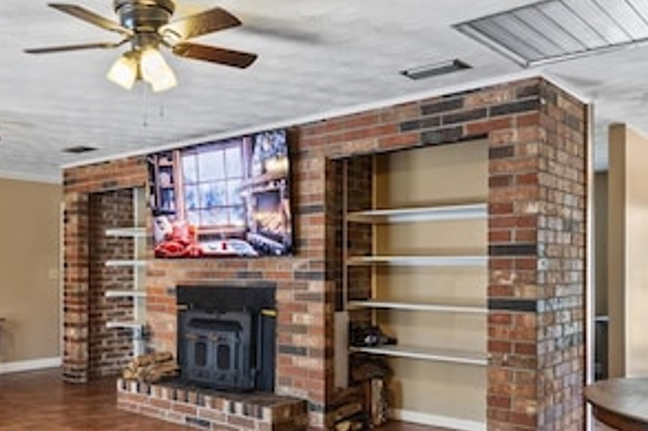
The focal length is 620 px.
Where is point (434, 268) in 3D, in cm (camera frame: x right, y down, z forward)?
(81, 42, 478)

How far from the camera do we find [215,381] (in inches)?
193

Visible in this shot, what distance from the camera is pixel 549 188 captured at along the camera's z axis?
3.82 metres

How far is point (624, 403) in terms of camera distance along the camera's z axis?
2212 millimetres

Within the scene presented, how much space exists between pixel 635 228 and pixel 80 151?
16.3ft

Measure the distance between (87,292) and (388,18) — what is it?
4788mm

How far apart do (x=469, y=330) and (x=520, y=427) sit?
1083mm

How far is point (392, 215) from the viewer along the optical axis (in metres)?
4.63

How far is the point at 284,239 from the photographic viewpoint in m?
4.60

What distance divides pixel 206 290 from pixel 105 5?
2.98m

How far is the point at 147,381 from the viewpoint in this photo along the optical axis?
4.95 m

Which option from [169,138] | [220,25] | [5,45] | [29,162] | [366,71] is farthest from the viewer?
[29,162]

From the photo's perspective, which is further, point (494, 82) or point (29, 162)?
point (29, 162)

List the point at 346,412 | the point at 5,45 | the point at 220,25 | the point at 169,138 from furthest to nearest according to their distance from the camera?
the point at 169,138 > the point at 346,412 > the point at 5,45 > the point at 220,25

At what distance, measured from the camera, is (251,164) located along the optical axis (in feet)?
15.9

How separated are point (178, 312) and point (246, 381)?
3.38ft

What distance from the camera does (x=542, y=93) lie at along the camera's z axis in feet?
12.3

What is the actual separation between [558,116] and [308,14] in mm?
1913

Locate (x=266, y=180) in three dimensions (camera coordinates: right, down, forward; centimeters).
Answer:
(-46, -25, 472)

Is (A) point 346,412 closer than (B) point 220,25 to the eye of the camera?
No

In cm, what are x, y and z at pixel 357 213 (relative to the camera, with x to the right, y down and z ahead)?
(23, 0, 477)

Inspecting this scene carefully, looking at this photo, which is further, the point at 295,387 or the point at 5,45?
the point at 295,387

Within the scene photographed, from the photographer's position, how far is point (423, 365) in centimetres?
478
